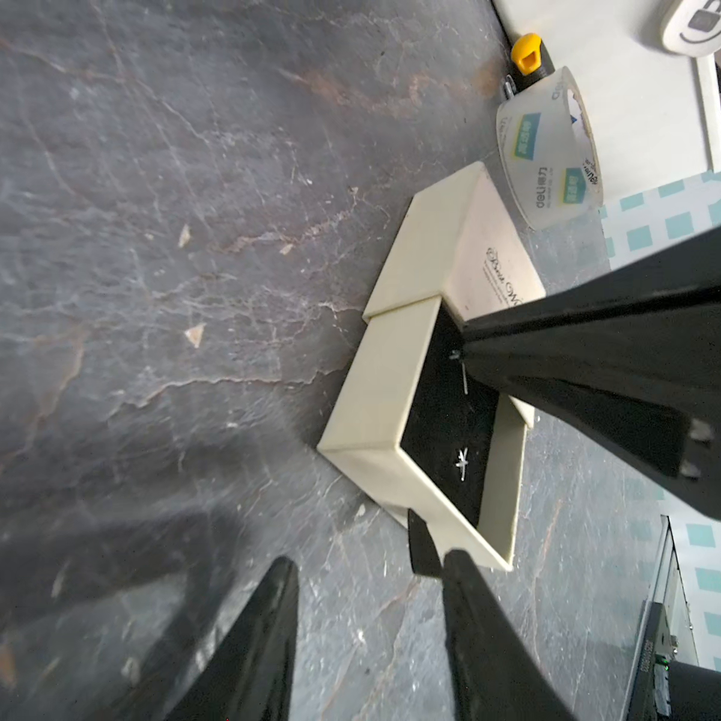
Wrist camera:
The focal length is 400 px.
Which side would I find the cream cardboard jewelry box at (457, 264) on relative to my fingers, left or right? right
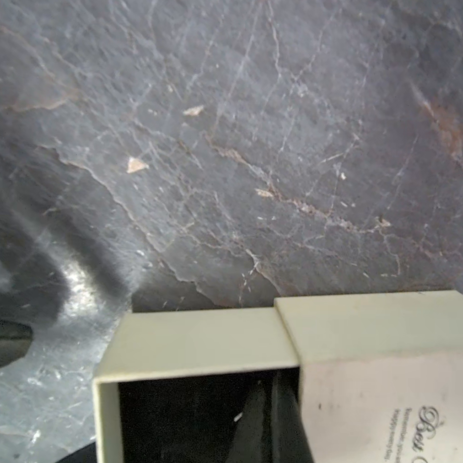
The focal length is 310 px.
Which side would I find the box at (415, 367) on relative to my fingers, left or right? right
